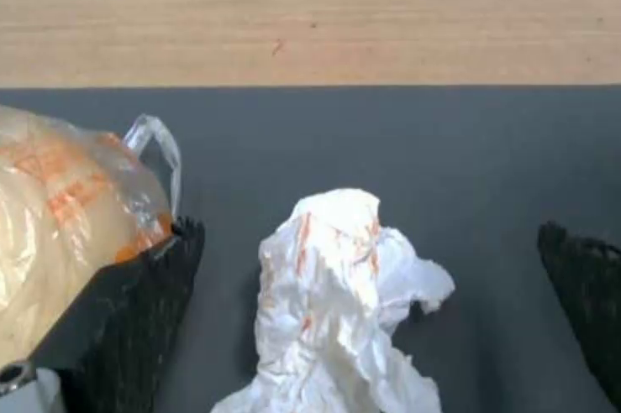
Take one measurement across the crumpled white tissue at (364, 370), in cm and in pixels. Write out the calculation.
Actual size ≈ 5.0 cm
Edge pixels: (255, 334), (439, 395)
Size in pixels = √((439 − 255)² + (395 − 334)²) = 194 px
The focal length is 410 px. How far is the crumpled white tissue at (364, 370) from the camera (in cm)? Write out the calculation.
Distance from the camera = focal length × actual size / size in pixels = 410 × 5.0 / 194 = 10.6 cm
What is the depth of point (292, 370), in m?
0.10
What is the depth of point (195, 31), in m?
0.24
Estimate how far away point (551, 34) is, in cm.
25.4
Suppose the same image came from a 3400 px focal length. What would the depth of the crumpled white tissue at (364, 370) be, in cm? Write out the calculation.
Distance from the camera = focal length × actual size / size in pixels = 3400 × 5.0 / 194 = 87.6 cm
